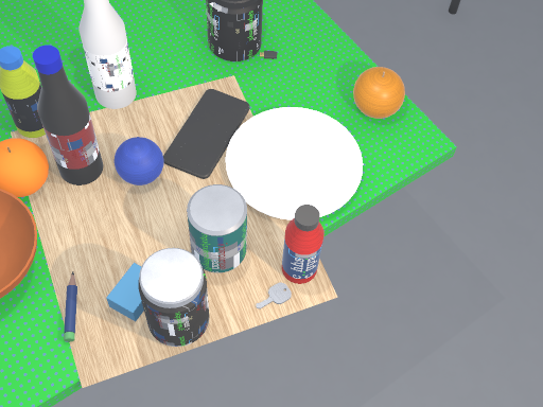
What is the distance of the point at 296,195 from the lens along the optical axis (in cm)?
108.4

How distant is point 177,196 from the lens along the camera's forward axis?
3.545ft

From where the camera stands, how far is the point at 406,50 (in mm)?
2284

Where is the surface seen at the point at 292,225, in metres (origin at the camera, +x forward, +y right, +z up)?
(0.930, 0.025, -0.027)

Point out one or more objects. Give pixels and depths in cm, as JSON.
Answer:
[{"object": "bottle", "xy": [302, 245], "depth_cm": 92.9}, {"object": "phone", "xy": [206, 134], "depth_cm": 112.9}, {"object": "block", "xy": [127, 295], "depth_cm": 96.8}]

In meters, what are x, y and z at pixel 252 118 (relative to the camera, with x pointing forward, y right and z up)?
(1.141, -0.027, 0.127)

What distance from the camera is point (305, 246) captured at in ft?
3.052

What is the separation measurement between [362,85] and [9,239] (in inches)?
21.09

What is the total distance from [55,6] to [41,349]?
584 millimetres

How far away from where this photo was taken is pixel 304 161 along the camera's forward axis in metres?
1.116

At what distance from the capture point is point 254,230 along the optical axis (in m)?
1.056

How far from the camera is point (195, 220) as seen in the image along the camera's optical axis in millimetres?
934

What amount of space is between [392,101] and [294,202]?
0.216 m

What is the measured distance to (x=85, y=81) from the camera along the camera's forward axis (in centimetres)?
118.3

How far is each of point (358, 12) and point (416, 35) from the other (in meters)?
0.193
